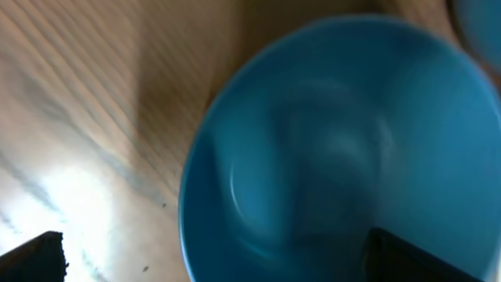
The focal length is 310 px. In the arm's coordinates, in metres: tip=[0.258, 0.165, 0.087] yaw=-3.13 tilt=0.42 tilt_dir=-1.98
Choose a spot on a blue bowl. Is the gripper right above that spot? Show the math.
Blue bowl: at (351, 141)
Spot straight below the gripper: (176, 179)
Offset right in the image ≈ 0.113 m
Offset up in the image ≈ 0.023 m
Image right, in the arm's axes = (cos(yaw), sin(yaw)) = (cos(-3.13), sin(-3.13)) = (-1.000, -0.012)
Image up, in the arm's axes = (-sin(yaw), cos(yaw)) = (0.012, -1.000)
Move = offset right · image right + offset up · image up = 0.113 · (-1.000, -0.012) + 0.023 · (0.012, -1.000) = (-0.113, -0.024) m
New position = tip + move = (0.258, 0.165) + (-0.113, -0.024) = (0.145, 0.141) m
Length of the move = √((-0.113)² + (-0.024)²) = 0.116 m
Lined up (within 0.02 m)? 0.116 ≥ 0.02, so no
